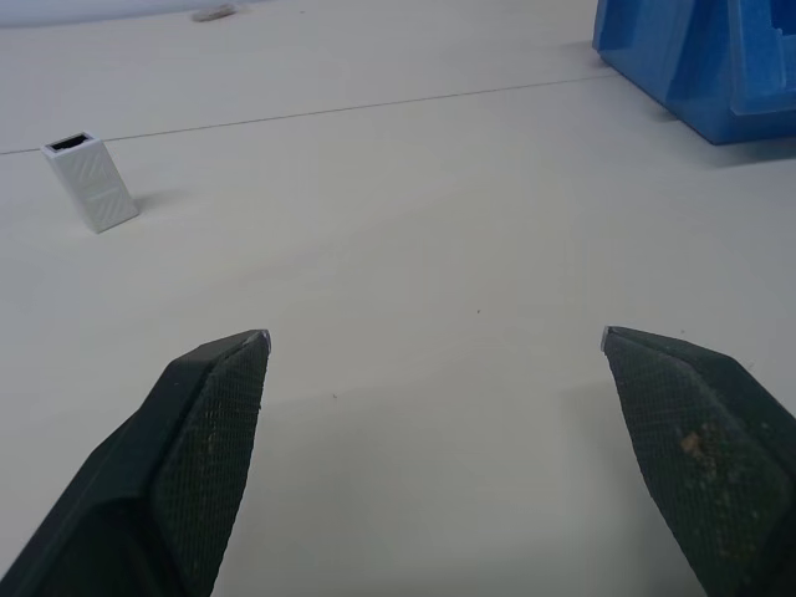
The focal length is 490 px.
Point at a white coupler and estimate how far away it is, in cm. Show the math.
Pixel: (90, 184)
Edge pixels: (68, 193), (116, 167)
Apparent size = √((116 − 68)² + (193 − 167)²) = 55 px
Real size ≈ 2.1 cm
Depth = focal length × real size ÷ apparent size = 490 × 2.1 ÷ 55 = 18.7 cm
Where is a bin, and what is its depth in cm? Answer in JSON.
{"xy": [703, 62], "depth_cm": 20.7}
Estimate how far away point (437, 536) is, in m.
0.097
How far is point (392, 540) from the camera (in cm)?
9.5
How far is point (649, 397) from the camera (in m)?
0.083
